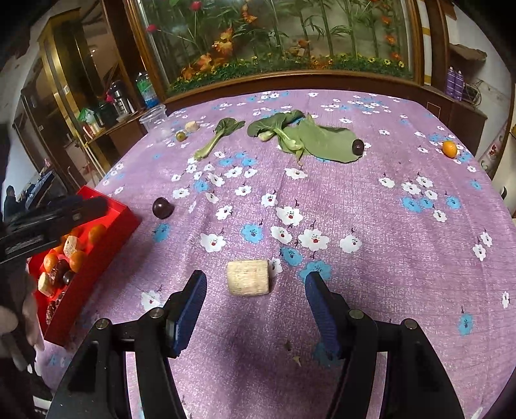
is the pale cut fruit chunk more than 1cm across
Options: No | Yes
Yes
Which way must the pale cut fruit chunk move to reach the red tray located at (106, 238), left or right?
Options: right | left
left
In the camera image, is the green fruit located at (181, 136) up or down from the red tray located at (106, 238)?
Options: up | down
up
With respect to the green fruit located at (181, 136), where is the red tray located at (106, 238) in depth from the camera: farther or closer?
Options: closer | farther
closer
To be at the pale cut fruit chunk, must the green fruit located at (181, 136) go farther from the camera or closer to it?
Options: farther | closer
closer
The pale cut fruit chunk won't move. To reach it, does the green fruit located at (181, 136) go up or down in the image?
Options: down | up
down
